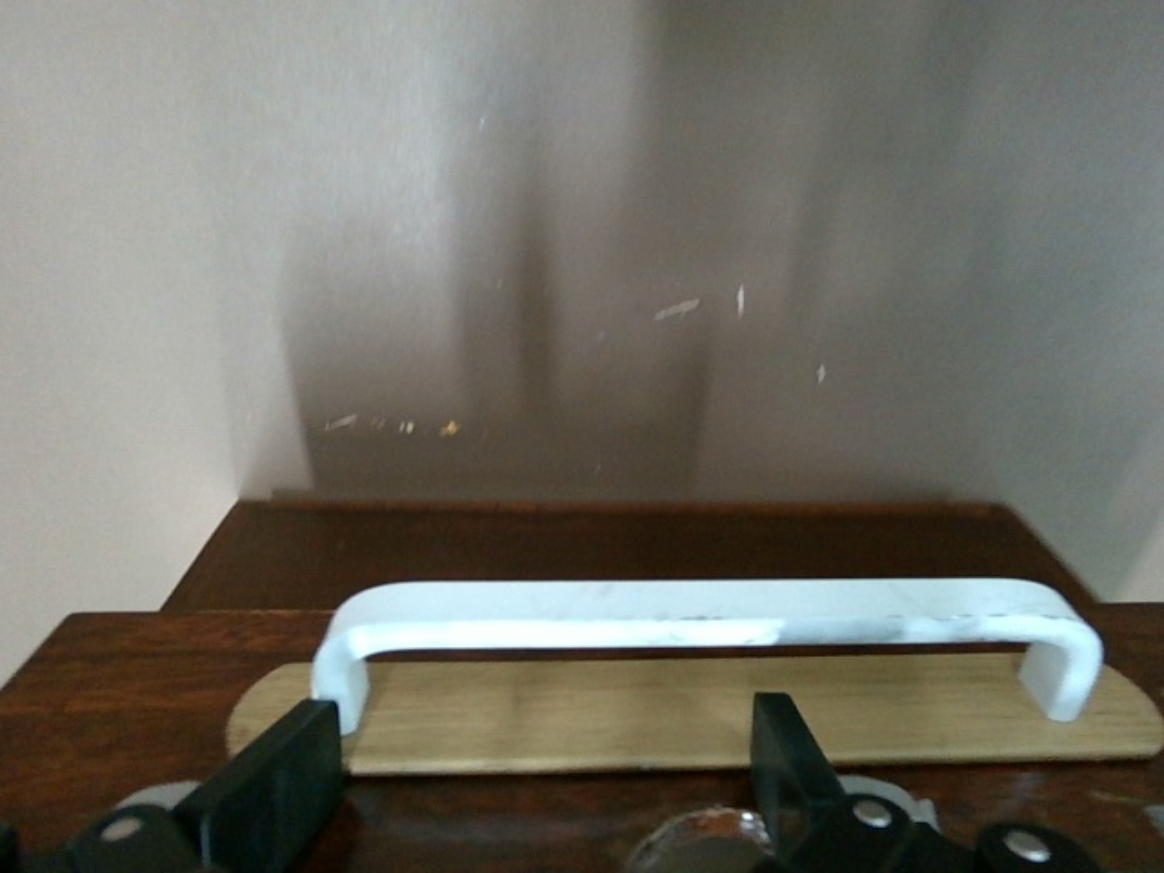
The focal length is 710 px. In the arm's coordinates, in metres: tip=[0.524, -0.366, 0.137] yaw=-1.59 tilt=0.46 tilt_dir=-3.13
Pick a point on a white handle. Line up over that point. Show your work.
White handle: at (710, 617)
Where the gripper would land: (553, 411)
Error right in the image ≈ 0.033 m
Error up in the image ≈ 0.042 m, ignoring height (the point only appears below the landing spot because of the viewpoint)
Image right, in the arm's axes = (cos(yaw), sin(yaw)) = (cos(-1.59), sin(-1.59)) = (-0.019, -1.000)
Image up, in the arm's axes = (-sin(yaw), cos(yaw)) = (1.000, -0.019)
Move = error right · image right + error up · image up = 0.033 · (-0.019, -1.000) + 0.042 · (1.000, -0.019) = (0.041, -0.034) m
Goal = tip + move = (0.524, -0.366) + (0.041, -0.034) = (0.565, -0.400) m
Length of the move = √(0.041² + (-0.034)²) = 0.053 m
Lined up to begin with (within 0.02 m)? 0.053 ≥ 0.02, so no
